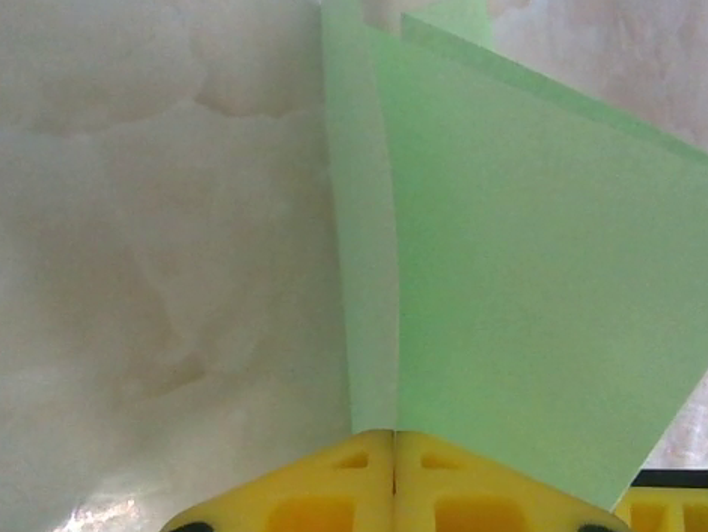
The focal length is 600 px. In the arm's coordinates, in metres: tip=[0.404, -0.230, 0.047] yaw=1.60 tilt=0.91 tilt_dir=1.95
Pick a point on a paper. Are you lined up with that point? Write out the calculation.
Paper: at (582, 255)
Where the gripper would land, going straight down: (275, 408)
Offset right in the picture ≈ 0.040 m
Offset up in the picture ≈ 0.030 m
Picture right, in the arm's axes = (cos(yaw), sin(yaw)) = (cos(1.60), sin(1.60)) = (-0.029, 1.000)
Picture up, in the arm's axes = (-sin(yaw), cos(yaw)) = (-1.000, -0.029)
Move = offset right * picture right + offset up * picture up = 0.040 * (-0.029, 1.000) + 0.030 * (-1.000, -0.029) = (-0.031, 0.039) m
Target = tip + move = (0.404, -0.230) + (-0.031, 0.039) = (0.373, -0.191) m
Distance to move = sqrt((-0.031)^2 + 0.039^2) = 0.050 m
Lined up (within 0.02 m)? 0.050 >= 0.02, so no
